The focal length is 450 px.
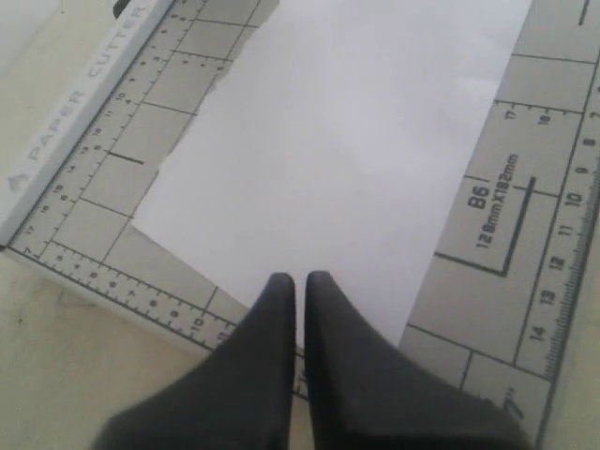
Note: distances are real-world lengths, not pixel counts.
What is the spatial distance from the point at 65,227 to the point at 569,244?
18.0 cm

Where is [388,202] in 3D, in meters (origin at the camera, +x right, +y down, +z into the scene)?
(0.031, 0.000, 0.150)

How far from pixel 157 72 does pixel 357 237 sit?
13.0cm

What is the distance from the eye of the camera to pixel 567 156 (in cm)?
13.9

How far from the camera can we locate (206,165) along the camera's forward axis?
0.180 m

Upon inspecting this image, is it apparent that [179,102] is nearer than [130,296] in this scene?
No

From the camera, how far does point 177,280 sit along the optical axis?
0.160 metres

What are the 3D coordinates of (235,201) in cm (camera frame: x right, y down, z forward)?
(-2.2, -0.1, 16.8)

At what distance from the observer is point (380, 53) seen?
0.179 metres

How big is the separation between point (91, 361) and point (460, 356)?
6.08 inches

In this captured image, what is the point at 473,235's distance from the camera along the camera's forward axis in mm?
137

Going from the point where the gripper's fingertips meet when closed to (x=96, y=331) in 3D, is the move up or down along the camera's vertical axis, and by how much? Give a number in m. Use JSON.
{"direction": "down", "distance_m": 0.028}

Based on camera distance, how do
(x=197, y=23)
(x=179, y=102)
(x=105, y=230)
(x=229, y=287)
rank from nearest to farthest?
(x=229, y=287) → (x=105, y=230) → (x=179, y=102) → (x=197, y=23)

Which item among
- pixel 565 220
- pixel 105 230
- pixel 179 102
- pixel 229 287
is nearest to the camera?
pixel 565 220

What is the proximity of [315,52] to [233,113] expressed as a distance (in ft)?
0.141

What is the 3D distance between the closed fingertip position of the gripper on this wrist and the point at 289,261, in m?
0.031

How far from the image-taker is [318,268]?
0.147 meters

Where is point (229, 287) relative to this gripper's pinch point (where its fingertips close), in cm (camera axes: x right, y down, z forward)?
(-2.2, 0.0, 3.2)

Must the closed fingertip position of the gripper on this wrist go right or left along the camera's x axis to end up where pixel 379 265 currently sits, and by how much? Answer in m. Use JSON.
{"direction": "right", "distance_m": 0.027}

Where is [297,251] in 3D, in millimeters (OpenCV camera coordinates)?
(1, 16, 151)

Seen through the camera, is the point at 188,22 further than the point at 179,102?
Yes

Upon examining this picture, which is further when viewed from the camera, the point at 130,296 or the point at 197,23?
the point at 197,23

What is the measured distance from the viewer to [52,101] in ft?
0.946

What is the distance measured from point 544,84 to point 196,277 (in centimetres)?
13.5

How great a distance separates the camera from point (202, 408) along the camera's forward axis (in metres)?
0.058

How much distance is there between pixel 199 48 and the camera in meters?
0.212

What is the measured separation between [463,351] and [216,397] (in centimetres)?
8.5
